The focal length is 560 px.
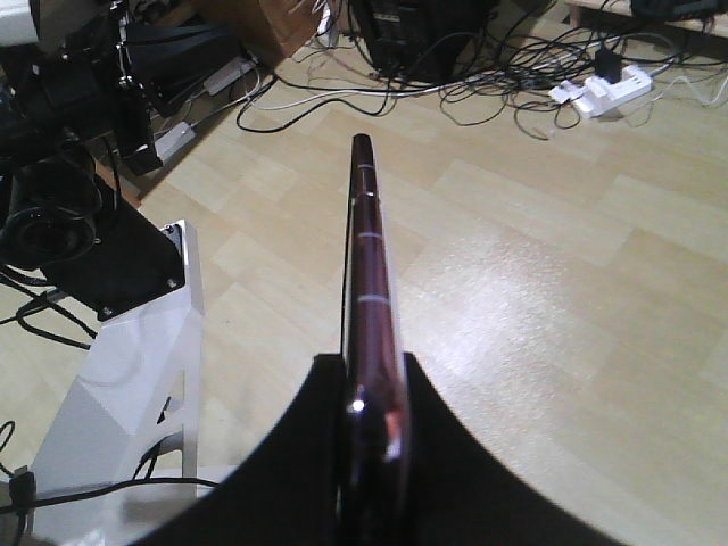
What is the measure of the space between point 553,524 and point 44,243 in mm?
468

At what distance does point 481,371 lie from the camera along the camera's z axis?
1.19 m

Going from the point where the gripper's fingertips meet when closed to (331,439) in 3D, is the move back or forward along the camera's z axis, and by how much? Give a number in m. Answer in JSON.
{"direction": "back", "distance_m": 0.036}

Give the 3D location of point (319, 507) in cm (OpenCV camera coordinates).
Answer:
(-0.6, 2.9, 6.4)

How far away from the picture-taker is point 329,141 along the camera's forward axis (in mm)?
1705

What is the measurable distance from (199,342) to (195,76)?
0.27 metres

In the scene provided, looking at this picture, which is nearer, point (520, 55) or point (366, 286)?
point (366, 286)

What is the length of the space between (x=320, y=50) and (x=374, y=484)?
6.701ft

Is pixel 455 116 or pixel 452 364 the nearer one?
pixel 452 364

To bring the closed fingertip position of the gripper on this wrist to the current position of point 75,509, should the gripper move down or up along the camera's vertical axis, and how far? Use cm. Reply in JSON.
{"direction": "down", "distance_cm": 17.6}

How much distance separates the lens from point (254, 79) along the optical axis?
6.540ft

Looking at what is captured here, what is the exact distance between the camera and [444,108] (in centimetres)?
164.6

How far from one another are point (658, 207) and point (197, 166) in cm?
133.0

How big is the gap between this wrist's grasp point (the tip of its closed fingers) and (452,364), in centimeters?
113.1

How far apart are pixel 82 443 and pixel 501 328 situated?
0.91 m

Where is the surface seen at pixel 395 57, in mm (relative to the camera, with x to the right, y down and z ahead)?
(74, -611, 1725)

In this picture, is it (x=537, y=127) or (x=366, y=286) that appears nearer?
(x=366, y=286)

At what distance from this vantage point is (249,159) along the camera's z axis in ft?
5.78

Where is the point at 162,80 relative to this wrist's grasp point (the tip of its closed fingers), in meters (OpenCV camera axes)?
(-0.148, -0.156, 0.279)

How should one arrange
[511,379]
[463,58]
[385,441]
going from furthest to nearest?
[463,58], [511,379], [385,441]

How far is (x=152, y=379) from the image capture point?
20.98 inches

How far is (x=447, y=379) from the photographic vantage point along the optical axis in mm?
1204

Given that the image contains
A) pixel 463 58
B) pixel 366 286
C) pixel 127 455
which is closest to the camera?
pixel 366 286

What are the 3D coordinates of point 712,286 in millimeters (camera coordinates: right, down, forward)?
(692, 59, 1158)

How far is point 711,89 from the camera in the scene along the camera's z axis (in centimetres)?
141.9

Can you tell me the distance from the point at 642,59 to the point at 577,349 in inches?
33.65

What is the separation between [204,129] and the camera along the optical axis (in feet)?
6.28
